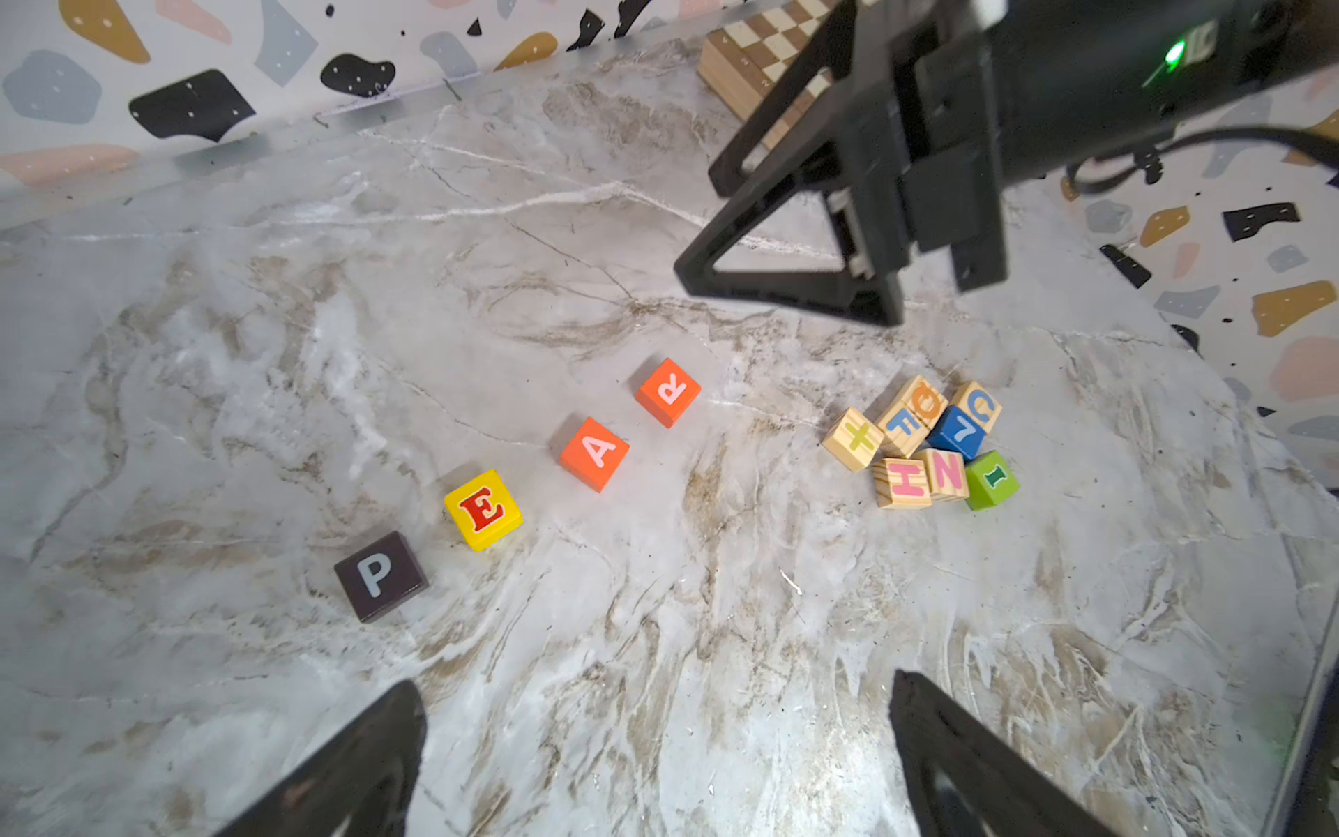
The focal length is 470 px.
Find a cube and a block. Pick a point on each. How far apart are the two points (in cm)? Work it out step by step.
Cube: pixel (992, 483), depth: about 32.1 cm
Block: pixel (593, 455), depth: about 26.6 cm
Offset in the image plane: about 26.6 cm
Depth offset = 32.1 - 26.6 = 5.5 cm
Total distance = sqrt(offset in the image plane^2 + depth offset^2) = sqrt(26.6^2 + 5.5^2) = 27.2 cm
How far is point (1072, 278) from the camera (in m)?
0.449
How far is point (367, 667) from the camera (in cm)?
22.2
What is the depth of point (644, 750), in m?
0.237
